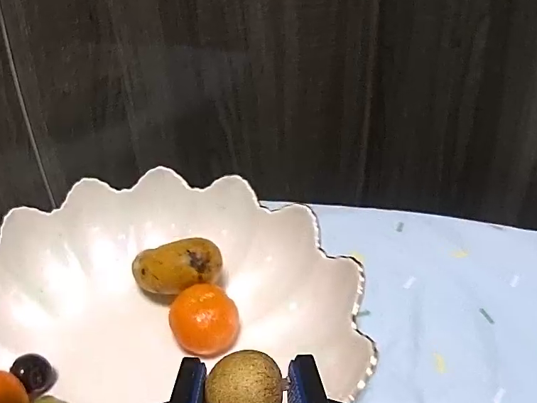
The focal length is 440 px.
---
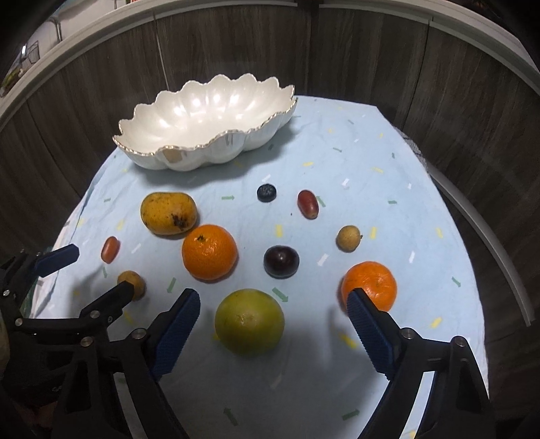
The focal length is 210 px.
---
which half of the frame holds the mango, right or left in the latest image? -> left
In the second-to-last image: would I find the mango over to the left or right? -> left
